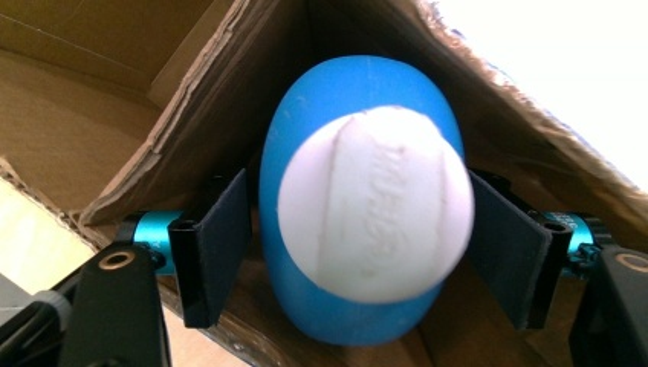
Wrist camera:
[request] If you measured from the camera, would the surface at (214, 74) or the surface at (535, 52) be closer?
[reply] surface at (214, 74)
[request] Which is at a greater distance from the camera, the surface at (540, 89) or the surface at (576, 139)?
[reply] surface at (540, 89)
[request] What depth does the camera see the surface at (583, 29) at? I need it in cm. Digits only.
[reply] 22.7
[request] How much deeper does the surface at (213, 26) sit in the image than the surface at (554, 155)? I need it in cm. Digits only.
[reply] 15.6
